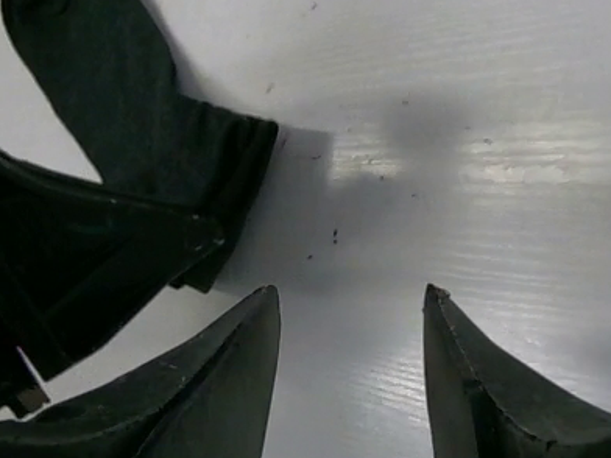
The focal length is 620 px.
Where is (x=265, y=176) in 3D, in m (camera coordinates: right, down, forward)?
(-0.018, -0.024, 0.286)

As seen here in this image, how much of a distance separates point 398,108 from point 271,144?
0.07 meters

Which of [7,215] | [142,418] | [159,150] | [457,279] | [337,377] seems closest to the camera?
[142,418]

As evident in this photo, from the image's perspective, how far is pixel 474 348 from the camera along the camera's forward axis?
101mm

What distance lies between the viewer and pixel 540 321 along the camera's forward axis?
0.21 m

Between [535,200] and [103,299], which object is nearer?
[535,200]

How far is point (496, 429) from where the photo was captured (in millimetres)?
68

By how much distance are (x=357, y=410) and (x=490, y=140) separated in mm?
121

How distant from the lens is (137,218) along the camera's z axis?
0.765 ft

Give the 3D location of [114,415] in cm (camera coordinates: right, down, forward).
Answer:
(-2.3, 2.3, 7.7)

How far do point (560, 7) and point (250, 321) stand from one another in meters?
0.16

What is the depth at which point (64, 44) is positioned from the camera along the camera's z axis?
37.5 centimetres

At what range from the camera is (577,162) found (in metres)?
0.20

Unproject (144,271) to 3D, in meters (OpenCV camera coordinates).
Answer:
(-0.061, 0.016, 0.241)

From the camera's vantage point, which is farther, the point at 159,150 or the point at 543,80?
the point at 159,150

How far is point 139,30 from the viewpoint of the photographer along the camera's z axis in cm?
33.9

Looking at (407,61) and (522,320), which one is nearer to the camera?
(522,320)

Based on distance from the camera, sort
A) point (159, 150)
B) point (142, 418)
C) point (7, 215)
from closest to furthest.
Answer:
1. point (142, 418)
2. point (7, 215)
3. point (159, 150)

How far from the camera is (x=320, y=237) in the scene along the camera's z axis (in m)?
0.27

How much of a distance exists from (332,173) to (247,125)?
0.05m

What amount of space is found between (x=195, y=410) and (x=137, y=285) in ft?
0.54

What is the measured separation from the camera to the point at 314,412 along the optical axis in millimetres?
266

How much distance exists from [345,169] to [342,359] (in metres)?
0.08
